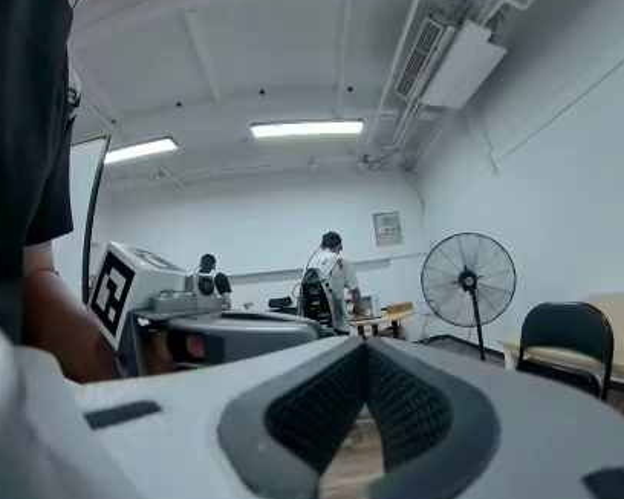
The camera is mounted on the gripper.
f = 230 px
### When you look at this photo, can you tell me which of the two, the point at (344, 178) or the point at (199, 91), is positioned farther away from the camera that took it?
The point at (344, 178).

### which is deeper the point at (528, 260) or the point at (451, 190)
The point at (451, 190).

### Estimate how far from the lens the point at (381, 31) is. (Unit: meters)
About 1.75 m.

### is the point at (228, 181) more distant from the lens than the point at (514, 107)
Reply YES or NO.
YES.

